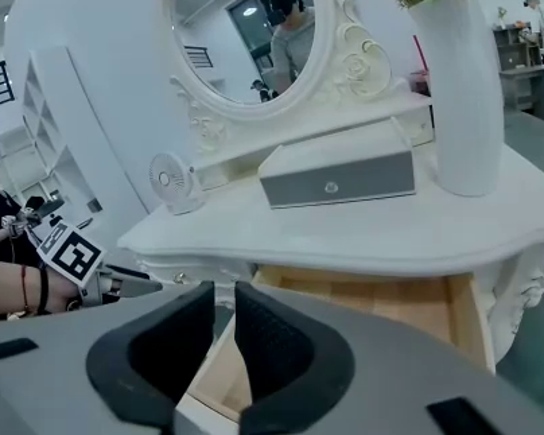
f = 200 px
Now find how far the surface at x=179, y=154 is from the surface at x=167, y=224. 40.0 centimeters.
What distance separates the surface at x=121, y=217 from the camera? 102.6 centimeters.
How far is the surface at x=121, y=217 located from the surface at x=164, y=134? 65.9 centimeters.
need distance the surface at x=201, y=105 to the surface at x=287, y=58 32.7 centimeters.
If you measured from the camera, would the surface at x=164, y=134 or the surface at x=201, y=105 be closer? The surface at x=201, y=105.
Say the depth of the surface at x=167, y=224. 52.7 centimeters.
